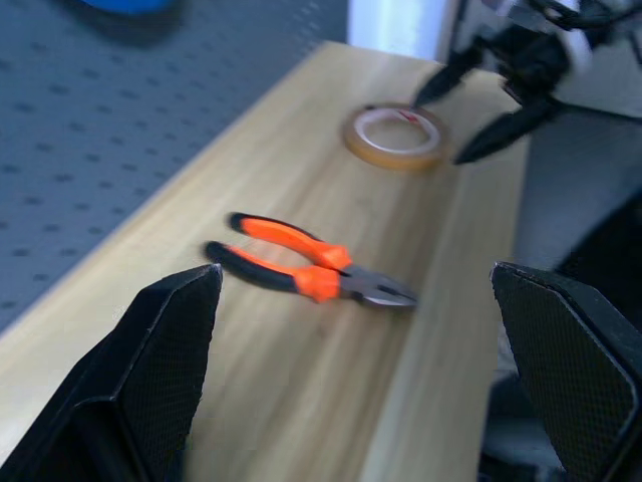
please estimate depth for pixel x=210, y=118 37.7 centimetres.
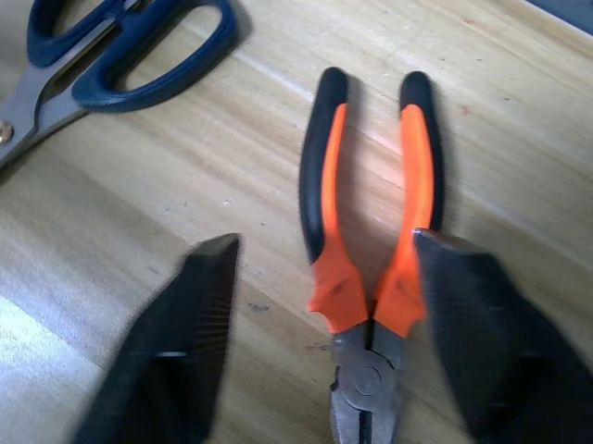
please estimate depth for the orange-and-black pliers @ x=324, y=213 13.0 centimetres.
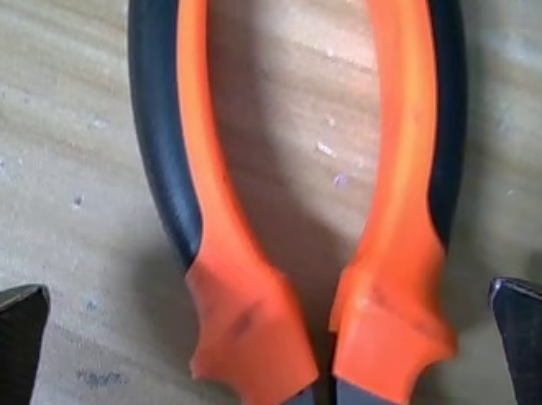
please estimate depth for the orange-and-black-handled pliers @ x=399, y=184 10.3 centimetres.
